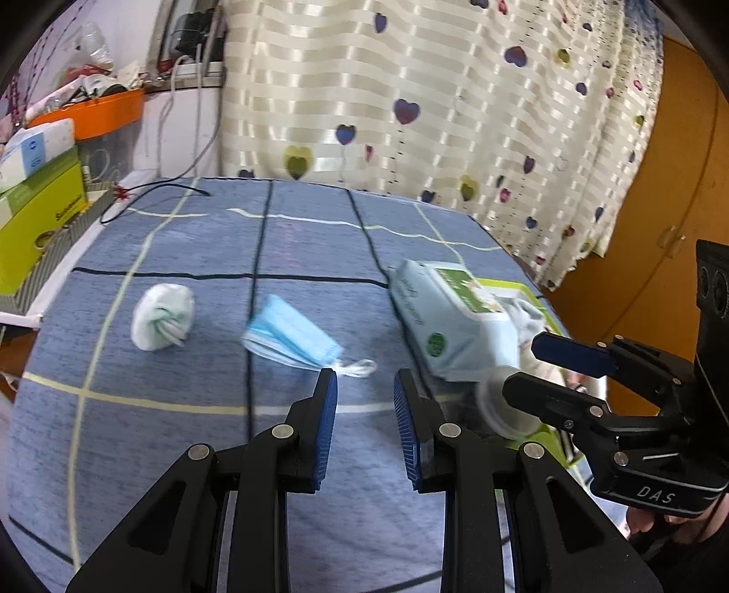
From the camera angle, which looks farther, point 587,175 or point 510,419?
point 587,175

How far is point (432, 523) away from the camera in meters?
0.166

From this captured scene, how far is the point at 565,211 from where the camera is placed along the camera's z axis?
0.772m

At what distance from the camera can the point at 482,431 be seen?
20.2 centimetres

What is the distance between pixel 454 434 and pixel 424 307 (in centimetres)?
22.2

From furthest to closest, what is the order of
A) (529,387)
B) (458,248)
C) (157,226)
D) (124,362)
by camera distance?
(458,248) → (157,226) → (124,362) → (529,387)

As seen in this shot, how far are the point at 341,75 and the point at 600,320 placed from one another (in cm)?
117.5

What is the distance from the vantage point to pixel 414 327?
0.300 meters

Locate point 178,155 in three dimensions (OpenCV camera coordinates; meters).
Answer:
(-0.446, -0.364, 0.500)

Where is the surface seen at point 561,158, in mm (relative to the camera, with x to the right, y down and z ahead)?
(661, -489, 662)

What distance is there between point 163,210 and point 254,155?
0.234 meters

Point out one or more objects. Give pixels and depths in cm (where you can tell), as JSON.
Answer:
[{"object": "orange tub", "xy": [105, 112]}, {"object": "balled white-green cloth", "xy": [162, 317], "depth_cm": 18.8}, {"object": "folded blue face mask", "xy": [292, 335], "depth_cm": 23.3}, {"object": "heart-patterned curtain", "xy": [433, 101], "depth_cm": 51.0}]

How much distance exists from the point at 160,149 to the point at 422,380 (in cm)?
74.4

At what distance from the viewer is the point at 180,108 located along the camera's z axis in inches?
16.54

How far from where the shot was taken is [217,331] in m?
0.242

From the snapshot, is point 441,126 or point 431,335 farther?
point 441,126

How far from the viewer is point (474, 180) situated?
691mm

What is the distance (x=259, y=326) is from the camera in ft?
0.794
